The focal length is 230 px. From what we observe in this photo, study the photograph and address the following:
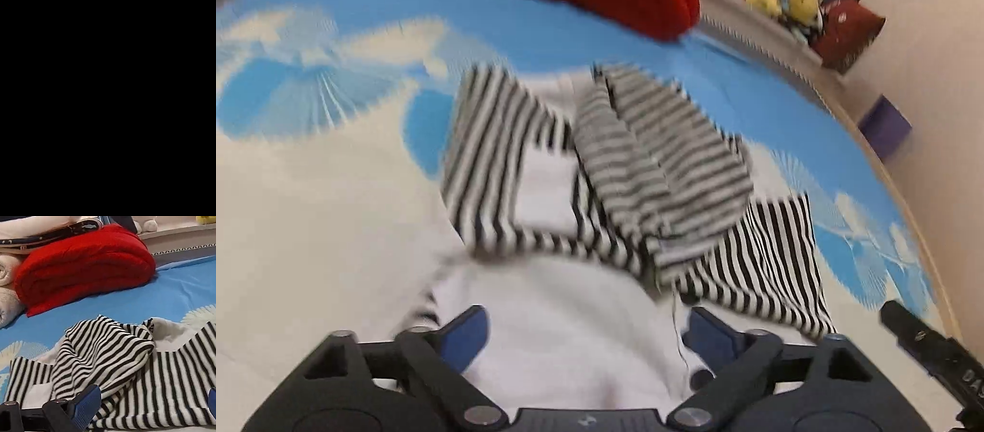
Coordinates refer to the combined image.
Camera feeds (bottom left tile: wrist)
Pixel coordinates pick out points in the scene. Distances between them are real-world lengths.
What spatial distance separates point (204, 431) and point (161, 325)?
27.6 centimetres

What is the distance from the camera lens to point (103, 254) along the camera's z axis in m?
0.823

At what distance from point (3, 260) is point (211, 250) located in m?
1.068

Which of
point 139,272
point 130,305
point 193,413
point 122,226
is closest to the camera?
point 193,413

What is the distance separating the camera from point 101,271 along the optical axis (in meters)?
0.869

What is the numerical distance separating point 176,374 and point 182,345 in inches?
3.44

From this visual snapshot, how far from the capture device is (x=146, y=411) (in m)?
0.312

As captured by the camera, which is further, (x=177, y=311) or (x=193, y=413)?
(x=177, y=311)

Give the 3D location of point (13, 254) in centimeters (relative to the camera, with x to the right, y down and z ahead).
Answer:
(-46.8, -33.5, 99.1)

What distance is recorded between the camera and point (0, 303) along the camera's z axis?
3.048 ft

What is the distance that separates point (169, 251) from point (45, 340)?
0.947m

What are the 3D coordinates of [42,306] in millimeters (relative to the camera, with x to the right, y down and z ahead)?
(-290, -77, 955)

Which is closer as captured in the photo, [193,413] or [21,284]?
[193,413]

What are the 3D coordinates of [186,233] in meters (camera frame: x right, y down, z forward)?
(0.455, -0.560, 1.234)

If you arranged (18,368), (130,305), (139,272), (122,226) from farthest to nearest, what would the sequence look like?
(122,226), (139,272), (130,305), (18,368)

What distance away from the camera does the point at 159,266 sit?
1012mm

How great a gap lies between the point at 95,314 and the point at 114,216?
0.539 metres

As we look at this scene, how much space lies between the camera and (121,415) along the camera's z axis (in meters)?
0.319

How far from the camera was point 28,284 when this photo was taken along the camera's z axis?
91.1 cm

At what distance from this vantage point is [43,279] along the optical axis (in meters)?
0.896

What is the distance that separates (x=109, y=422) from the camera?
31.4cm

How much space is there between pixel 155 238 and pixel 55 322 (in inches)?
33.15

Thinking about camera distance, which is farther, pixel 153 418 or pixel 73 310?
pixel 73 310
